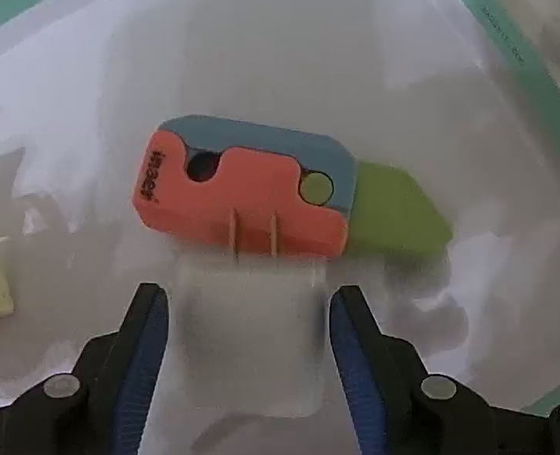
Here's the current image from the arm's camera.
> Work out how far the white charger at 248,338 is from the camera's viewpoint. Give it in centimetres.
11.6cm.
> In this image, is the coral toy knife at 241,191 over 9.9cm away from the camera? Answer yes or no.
Yes.
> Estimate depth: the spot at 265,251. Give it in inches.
5.8in.
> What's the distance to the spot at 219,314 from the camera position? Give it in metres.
0.116m.
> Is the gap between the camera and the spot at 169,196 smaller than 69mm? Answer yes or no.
No.
